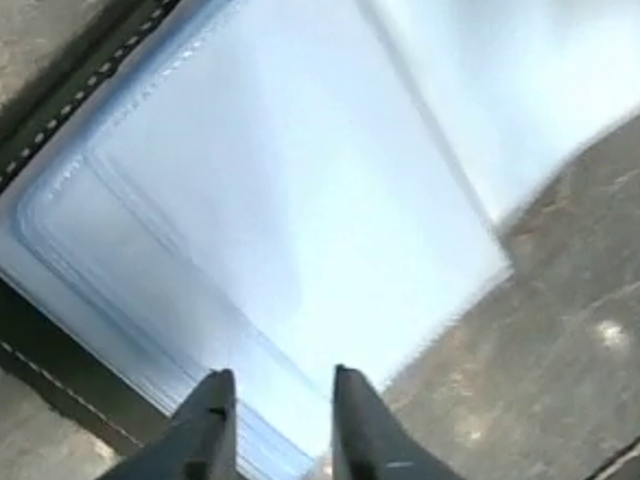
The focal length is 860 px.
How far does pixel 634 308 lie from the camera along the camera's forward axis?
0.900 ft

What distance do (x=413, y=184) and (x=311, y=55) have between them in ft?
0.131

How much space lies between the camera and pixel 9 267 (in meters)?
0.128

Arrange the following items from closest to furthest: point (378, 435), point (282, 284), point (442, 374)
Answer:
point (378, 435) < point (282, 284) < point (442, 374)

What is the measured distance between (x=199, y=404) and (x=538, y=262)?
131 millimetres

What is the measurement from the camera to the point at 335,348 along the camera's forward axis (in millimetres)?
179

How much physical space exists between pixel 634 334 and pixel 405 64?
158 millimetres

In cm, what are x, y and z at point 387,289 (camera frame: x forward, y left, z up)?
(18.2, -1.4, -1.1)

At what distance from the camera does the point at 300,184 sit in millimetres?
157

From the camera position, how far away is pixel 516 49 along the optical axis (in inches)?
7.09

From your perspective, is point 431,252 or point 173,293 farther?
point 431,252

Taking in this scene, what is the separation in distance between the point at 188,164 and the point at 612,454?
0.222 metres

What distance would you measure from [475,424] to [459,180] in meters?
0.084

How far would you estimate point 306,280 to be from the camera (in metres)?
0.167

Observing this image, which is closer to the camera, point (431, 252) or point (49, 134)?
point (49, 134)

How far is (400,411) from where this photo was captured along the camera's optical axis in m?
0.216

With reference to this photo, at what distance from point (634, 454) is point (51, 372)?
241 millimetres

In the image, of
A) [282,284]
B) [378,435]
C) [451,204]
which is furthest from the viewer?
[451,204]

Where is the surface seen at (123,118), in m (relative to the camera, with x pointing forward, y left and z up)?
(0.132, 0.030, 0.019)

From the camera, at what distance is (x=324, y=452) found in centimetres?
20.4

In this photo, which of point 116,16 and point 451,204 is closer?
point 116,16

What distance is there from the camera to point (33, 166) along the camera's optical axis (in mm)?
127

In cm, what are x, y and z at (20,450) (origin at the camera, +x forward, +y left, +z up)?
(14.9, 5.3, -3.8)
